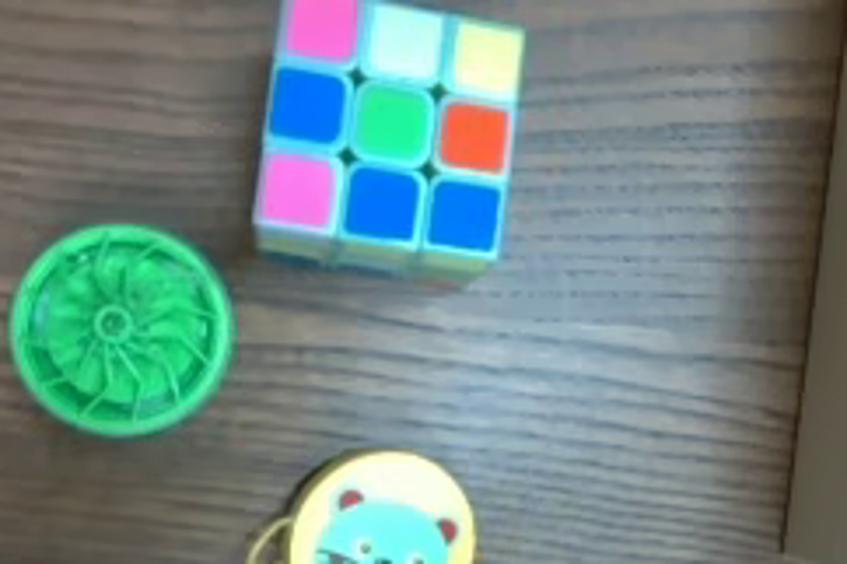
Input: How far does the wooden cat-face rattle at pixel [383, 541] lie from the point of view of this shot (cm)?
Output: 29.6 cm
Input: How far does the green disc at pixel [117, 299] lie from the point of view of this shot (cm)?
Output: 27.5 cm
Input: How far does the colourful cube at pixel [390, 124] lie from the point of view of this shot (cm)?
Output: 25.7 cm
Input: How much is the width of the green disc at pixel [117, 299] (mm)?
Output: 50 mm
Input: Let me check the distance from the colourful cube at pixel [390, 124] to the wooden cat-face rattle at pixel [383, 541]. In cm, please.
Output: 10.6 cm
